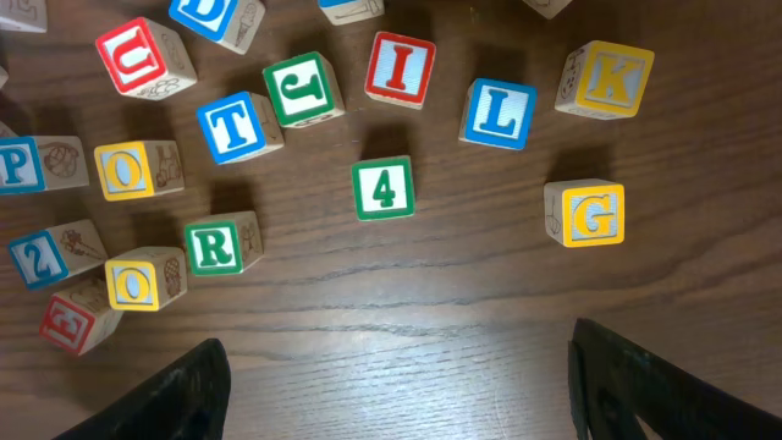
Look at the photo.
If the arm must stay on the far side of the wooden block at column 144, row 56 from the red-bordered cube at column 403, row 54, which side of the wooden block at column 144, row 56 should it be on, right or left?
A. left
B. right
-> A
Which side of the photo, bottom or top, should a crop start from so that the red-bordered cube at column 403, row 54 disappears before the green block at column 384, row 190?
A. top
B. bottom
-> A
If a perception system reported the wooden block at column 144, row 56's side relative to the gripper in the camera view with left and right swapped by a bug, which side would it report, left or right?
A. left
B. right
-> B
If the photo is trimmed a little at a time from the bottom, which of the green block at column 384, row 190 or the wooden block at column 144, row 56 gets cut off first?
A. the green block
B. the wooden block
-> A
